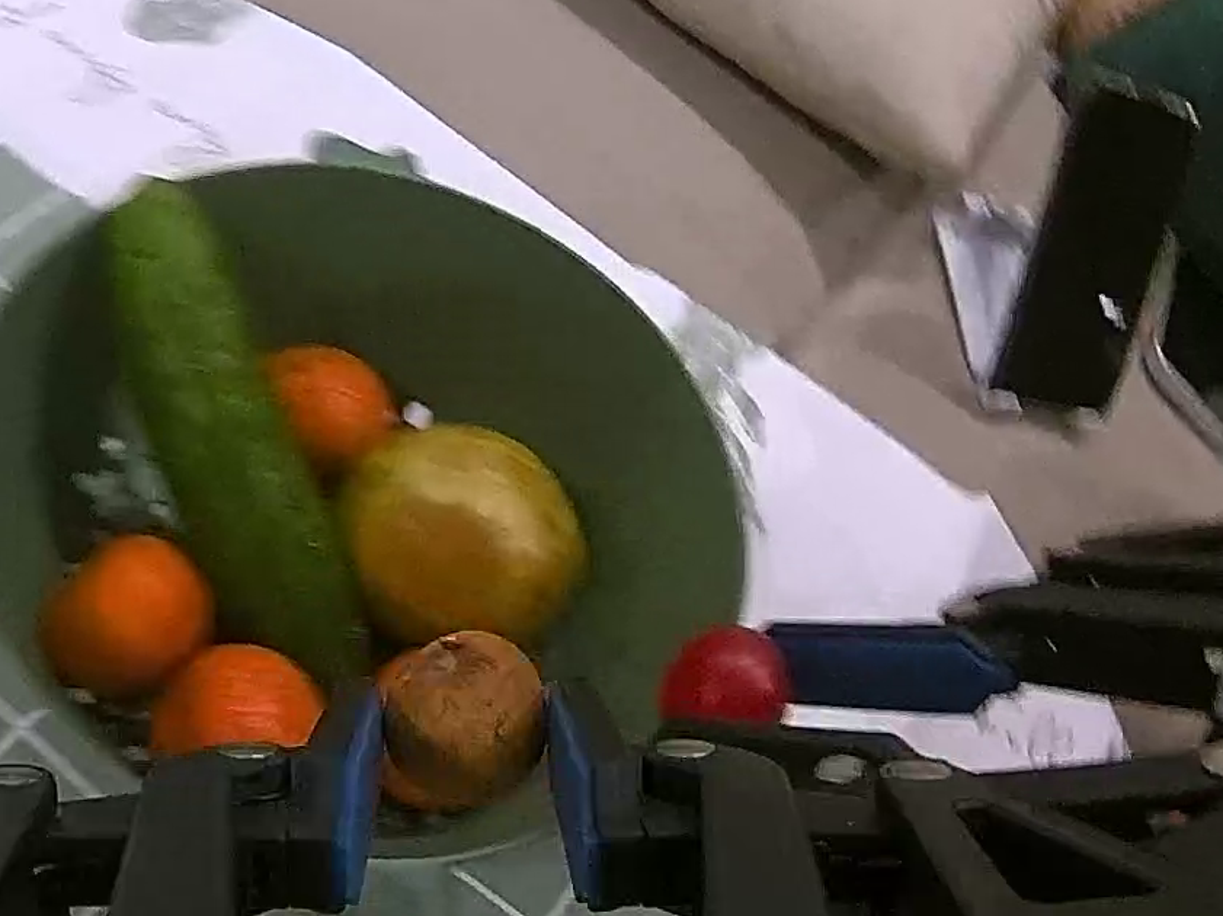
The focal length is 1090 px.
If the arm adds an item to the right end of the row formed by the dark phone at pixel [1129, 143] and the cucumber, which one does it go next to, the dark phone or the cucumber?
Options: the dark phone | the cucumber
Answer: the dark phone
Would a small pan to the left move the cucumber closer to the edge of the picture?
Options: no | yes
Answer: no
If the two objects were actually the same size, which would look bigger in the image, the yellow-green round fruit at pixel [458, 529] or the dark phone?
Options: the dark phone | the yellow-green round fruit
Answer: the yellow-green round fruit
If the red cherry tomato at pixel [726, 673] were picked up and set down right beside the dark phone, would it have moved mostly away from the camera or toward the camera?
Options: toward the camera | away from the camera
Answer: away from the camera
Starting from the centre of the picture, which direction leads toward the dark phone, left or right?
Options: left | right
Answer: right
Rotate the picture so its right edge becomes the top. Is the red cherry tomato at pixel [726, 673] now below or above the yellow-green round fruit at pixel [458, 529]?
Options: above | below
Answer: above
